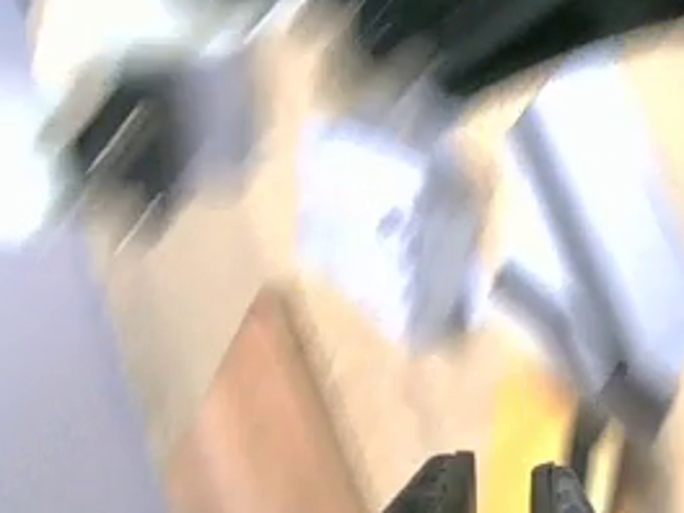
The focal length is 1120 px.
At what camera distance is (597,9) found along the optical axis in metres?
0.172

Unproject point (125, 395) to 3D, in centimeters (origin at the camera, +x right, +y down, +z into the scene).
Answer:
(-13.7, 9.2, 76.8)

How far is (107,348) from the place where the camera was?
0.781m

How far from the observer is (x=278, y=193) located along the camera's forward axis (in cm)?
51.6

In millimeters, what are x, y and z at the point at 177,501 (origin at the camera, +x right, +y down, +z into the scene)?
(-93, 145, 680)

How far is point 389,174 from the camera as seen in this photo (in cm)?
37.5

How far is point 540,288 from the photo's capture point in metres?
0.347

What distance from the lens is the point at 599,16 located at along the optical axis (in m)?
0.173

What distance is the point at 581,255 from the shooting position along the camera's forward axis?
0.327m

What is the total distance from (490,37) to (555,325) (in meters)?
0.184

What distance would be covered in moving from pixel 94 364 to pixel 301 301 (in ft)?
1.001

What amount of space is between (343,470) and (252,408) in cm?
8.4

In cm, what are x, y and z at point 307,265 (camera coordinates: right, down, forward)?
(-1.3, 0.4, 49.9)

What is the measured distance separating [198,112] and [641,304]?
0.502 ft

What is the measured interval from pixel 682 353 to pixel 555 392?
4.1cm

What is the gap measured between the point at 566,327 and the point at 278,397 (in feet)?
0.678

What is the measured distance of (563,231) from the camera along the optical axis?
0.333 meters

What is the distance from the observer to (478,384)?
38.8 centimetres
